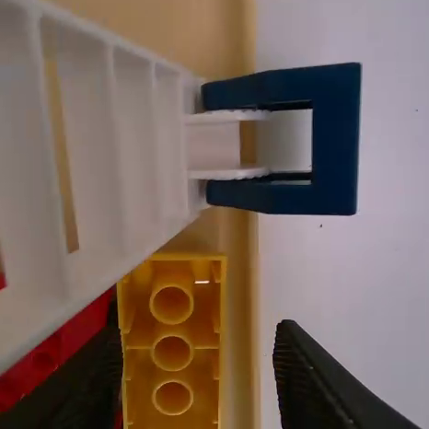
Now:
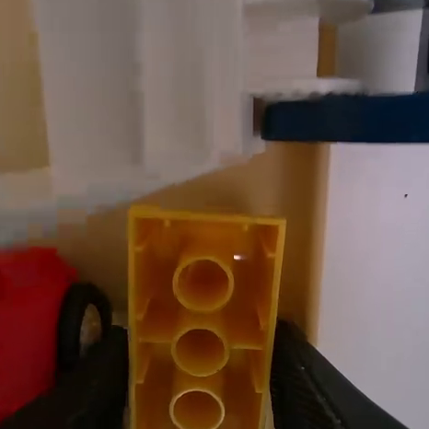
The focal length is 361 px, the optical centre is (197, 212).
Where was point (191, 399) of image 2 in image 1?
[168, 388]
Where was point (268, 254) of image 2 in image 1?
[216, 280]
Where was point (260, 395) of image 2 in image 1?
[217, 381]
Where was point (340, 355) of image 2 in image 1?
hidden
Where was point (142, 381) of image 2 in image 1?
[130, 378]
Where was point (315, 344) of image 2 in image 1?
[262, 341]
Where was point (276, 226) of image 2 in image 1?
[220, 261]
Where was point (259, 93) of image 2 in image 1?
[199, 178]
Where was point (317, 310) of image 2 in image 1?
[262, 315]
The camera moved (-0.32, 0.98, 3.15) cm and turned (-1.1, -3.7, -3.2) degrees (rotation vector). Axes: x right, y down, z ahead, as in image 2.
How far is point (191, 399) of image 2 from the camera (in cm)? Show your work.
In image 1: (168, 388)
Lens distortion: small
With the camera's turn undone = (168, 388) rotated by (1.1, 3.7, 3.2) degrees = (182, 378)
Disparity in y = 378 − 399 = -21 px
Pixels from centre = 378 − 212 = 166 px
Depth = (focal length × move down − pixels from centre × move ahead) / disparity = (361 × 0.98 − 166 × 3.15) / (-21) = (353.78 − 522.9) / (-21) = -169.12 / (-21) = 8.1 cm
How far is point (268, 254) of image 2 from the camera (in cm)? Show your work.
In image 1: (216, 280)
Lens distortion: small
With the camera's turn undone = (216, 280) rotated by (1.1, 3.7, 3.2) degrees = (236, 275)
Disparity in x = 236 − 268 = -32 px
Pixels from centre = 236 − 197 = 39 px
Depth = (focal length × move right − pixels from centre × move ahead) / disparity = (361 × (-0.32) − 39 × 3.15) / (-32) = (-115.52 − 122.85) / (-32) = -238.37 / (-32) = 7.4 cm
